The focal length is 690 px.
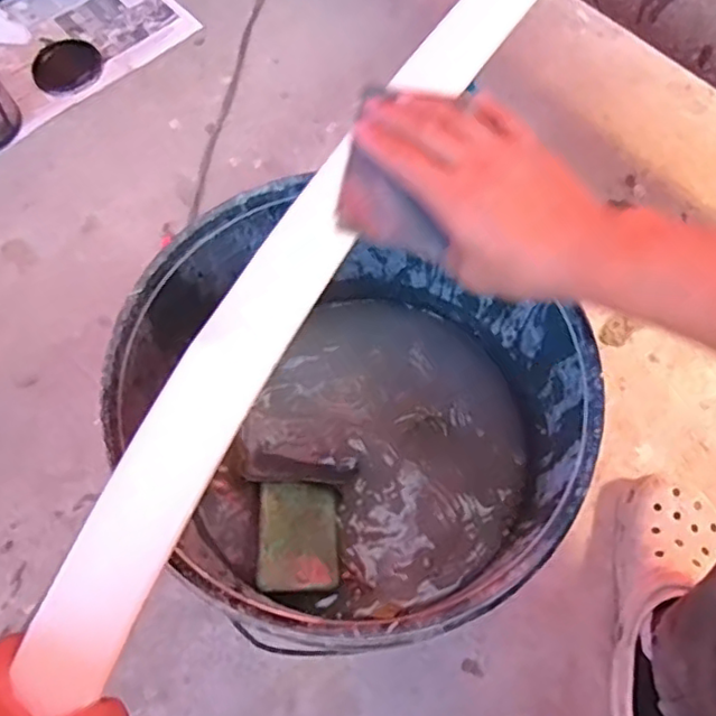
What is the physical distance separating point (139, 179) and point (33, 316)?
0.215 m

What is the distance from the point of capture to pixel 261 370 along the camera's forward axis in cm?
37.5

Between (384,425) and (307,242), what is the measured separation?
0.216 m

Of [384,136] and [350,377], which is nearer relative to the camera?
[384,136]

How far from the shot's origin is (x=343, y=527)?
537mm

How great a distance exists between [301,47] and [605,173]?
1.451 feet

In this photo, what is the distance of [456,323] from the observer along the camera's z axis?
0.597 metres

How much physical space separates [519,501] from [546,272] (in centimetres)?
22.2

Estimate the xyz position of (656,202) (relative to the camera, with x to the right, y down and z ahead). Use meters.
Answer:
(0.361, -0.188, 0.831)

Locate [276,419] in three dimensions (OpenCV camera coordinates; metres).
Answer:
(-0.069, 0.052, 0.576)

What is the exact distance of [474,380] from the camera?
593 millimetres

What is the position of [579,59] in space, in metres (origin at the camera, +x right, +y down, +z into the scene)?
(0.301, -0.404, 0.931)

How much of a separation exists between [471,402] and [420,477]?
3.19 inches

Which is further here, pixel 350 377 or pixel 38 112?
pixel 38 112

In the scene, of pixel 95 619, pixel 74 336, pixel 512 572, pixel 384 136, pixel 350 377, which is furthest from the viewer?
pixel 74 336

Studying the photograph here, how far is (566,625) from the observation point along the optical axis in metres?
0.658

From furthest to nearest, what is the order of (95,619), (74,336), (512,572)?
1. (74,336)
2. (512,572)
3. (95,619)

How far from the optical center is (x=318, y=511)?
0.542 metres

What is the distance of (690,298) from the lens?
0.331 metres

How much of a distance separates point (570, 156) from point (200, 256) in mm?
592

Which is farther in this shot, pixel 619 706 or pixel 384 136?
pixel 619 706

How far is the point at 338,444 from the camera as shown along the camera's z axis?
1.853ft

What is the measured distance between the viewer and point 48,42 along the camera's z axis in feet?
3.187
